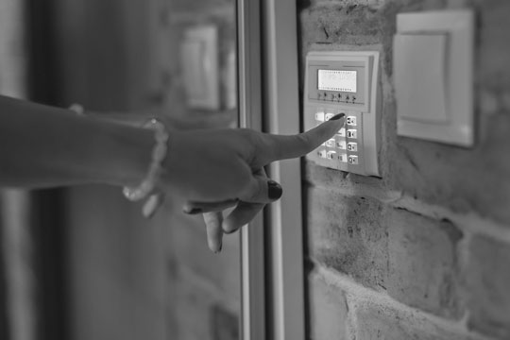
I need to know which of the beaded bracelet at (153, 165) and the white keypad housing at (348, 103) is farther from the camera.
the white keypad housing
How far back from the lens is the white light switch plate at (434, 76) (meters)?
about 0.775 m
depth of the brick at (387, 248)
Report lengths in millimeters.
about 871 mm
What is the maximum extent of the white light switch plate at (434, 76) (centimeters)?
about 10.0 cm
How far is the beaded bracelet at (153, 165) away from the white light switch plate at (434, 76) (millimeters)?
about 227 mm
